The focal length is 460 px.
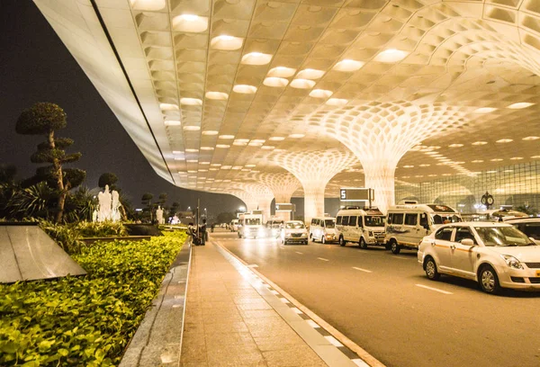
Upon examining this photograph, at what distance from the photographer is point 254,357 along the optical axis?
5520mm

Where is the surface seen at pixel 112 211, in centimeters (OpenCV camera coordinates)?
(-1043, 187, 3027)

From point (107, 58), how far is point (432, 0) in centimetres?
1178

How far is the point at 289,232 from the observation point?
32.5 meters

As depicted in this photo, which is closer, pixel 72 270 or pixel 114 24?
pixel 72 270

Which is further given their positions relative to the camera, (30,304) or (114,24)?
(114,24)

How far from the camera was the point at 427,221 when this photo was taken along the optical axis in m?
21.1

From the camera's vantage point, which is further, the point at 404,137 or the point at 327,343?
the point at 404,137

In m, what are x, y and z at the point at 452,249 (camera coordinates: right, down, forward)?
(4.73, 1.72, 11.90)

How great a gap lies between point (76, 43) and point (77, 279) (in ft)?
47.5

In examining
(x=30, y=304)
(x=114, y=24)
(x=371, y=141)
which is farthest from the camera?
(x=371, y=141)

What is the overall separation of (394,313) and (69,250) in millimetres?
7077

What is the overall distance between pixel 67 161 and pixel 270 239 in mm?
21511

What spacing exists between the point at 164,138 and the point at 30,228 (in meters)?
29.5

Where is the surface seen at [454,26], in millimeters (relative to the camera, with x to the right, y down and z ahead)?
(5579, -4738, 13820)

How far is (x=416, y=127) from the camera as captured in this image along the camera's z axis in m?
28.6

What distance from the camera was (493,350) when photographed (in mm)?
6066

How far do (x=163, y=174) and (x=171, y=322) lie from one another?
2821 inches

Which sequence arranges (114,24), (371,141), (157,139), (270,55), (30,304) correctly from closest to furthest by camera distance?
(30,304)
(114,24)
(270,55)
(371,141)
(157,139)

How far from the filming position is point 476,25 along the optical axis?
13.2 meters

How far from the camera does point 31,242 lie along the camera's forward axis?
20.4 feet

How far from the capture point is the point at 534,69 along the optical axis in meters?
14.3

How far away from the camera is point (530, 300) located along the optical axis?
9641 mm
